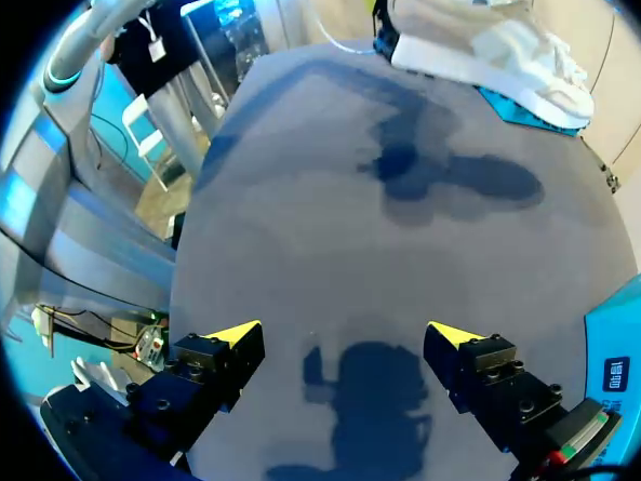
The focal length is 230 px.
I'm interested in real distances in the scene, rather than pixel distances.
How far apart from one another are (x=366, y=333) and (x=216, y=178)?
36.1 centimetres

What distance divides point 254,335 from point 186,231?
328 millimetres

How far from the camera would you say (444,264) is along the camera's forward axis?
241 mm

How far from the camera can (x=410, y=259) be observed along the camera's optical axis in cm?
25.3

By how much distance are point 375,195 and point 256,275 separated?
0.625ft

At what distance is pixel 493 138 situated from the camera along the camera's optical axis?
0.299 meters

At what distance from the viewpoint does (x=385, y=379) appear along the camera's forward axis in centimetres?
20.5

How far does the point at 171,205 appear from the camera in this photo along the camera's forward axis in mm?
1553

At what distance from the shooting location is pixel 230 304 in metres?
0.279

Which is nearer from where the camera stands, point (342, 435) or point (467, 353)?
point (467, 353)

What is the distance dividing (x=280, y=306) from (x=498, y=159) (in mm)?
412

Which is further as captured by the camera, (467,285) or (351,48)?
(351,48)

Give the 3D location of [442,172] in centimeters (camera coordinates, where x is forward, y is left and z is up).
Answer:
(29.1, -17.8, 10.3)

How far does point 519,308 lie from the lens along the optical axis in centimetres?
19.2

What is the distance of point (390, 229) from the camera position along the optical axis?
0.897 ft

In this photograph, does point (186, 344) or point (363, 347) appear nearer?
point (186, 344)

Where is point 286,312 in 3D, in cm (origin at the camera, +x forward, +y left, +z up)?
(26.0, 4.1, -8.6)
